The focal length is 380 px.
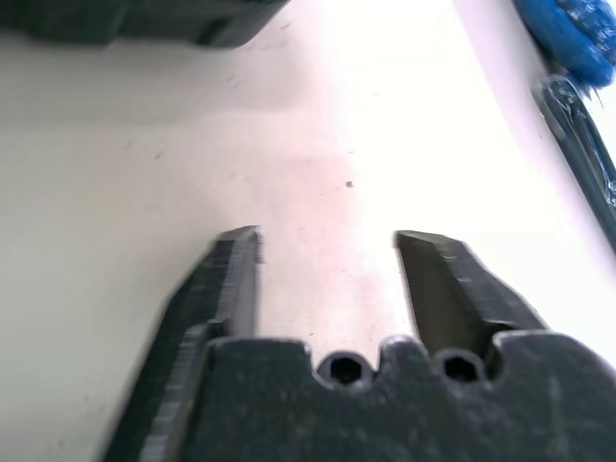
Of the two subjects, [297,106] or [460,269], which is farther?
[297,106]

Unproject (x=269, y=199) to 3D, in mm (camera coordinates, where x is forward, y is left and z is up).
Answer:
(126, 11, 9)

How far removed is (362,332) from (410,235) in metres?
0.040

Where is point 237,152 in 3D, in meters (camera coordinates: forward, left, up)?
(0.125, 0.022, 0.024)

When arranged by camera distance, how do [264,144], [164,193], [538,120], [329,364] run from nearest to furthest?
[329,364] → [164,193] → [264,144] → [538,120]

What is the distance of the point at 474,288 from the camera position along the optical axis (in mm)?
70

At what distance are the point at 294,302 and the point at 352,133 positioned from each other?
0.263 feet

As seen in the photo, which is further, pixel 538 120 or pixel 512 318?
pixel 538 120

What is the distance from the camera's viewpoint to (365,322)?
129 millimetres

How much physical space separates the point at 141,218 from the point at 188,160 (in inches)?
0.94

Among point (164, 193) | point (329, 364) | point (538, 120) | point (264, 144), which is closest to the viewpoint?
point (329, 364)

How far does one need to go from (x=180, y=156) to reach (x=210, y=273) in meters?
0.055

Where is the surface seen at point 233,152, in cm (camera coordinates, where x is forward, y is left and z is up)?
(12.5, 2.3, 2.4)

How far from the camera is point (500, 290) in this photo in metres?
0.071

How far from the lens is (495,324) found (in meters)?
0.065

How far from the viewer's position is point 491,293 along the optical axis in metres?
0.070

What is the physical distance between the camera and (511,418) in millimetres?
52

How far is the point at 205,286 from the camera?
70mm

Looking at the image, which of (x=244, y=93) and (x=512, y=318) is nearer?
(x=512, y=318)

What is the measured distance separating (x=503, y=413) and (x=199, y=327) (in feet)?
0.157

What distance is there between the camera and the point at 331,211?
13.9cm

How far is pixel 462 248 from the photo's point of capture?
82mm
